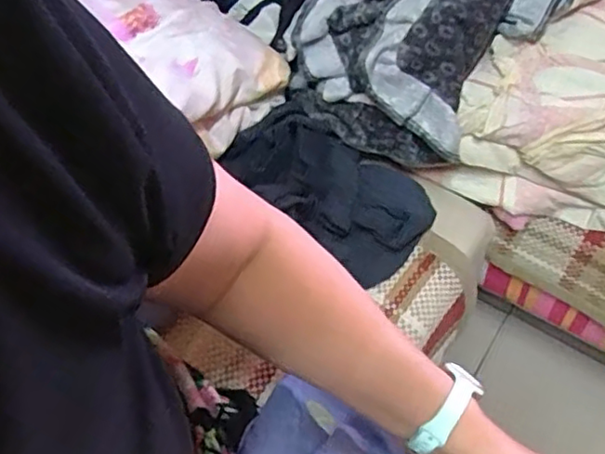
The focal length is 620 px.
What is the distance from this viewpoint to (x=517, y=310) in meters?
1.06

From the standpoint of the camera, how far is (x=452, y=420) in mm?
440

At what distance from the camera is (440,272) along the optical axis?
66.7cm

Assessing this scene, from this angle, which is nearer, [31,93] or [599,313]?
[31,93]

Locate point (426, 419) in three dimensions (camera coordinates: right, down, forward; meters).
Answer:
(0.088, 0.135, 0.442)

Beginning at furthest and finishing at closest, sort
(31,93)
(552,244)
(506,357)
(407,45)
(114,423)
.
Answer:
(506,357) → (552,244) → (407,45) → (114,423) → (31,93)

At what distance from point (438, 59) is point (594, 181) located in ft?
0.75

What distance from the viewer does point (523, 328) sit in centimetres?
106.1

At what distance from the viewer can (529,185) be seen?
70.2cm

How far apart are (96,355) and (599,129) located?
1.891 ft

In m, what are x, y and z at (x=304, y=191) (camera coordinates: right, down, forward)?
(0.003, -0.038, 0.656)

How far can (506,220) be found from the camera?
73.1 cm

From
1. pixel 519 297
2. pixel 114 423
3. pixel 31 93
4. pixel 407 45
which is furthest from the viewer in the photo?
pixel 519 297

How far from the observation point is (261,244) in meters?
0.42

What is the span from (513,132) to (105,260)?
51.9cm

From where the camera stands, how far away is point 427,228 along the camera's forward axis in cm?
67.3

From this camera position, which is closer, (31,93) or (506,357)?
(31,93)

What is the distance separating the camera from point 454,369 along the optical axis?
0.47 metres

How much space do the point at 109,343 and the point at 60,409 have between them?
0.03 m

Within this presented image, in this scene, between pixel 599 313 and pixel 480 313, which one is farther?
pixel 480 313

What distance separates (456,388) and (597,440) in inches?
28.60

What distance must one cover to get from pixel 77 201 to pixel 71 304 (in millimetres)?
40

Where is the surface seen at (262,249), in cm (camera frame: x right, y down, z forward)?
(-2.6, 1.4, 42.2)
